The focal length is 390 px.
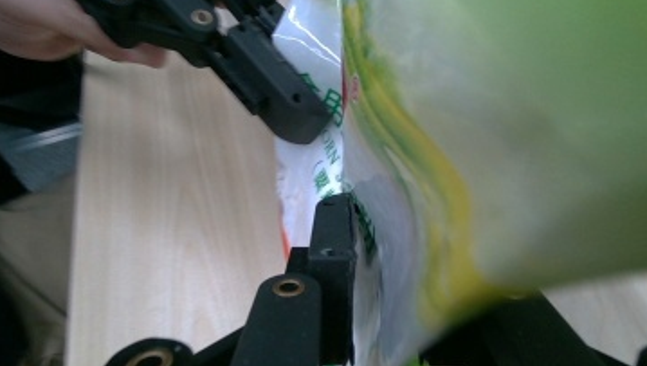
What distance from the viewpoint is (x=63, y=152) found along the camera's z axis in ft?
3.857

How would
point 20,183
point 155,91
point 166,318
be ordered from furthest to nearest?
point 20,183 → point 155,91 → point 166,318

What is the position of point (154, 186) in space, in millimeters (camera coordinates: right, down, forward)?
(-109, 3, 255)

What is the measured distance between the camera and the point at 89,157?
277 millimetres

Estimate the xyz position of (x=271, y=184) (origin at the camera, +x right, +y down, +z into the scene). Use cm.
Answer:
(-3.2, 0.1, 24.2)

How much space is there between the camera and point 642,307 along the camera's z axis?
17.4 cm

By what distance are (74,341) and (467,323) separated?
0.708 ft

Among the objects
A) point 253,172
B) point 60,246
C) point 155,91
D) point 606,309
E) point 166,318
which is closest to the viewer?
point 606,309

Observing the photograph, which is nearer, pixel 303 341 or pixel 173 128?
pixel 303 341

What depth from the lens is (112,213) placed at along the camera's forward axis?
248 mm

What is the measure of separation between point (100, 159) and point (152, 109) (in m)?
0.051

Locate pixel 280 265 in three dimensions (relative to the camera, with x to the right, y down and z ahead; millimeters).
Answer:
(-23, 45, 212)

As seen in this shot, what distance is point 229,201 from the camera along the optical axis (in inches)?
9.45

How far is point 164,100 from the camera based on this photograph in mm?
298

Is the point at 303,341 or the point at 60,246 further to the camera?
the point at 60,246

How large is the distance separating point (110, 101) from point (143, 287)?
0.532 ft

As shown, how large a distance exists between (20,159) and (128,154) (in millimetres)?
1183

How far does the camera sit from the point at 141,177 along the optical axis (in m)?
0.260

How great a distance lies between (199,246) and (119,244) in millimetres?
50

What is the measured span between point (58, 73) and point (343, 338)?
1.252m

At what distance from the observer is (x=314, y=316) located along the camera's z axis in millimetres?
60

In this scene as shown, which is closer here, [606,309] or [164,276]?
[606,309]

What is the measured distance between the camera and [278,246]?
218 mm
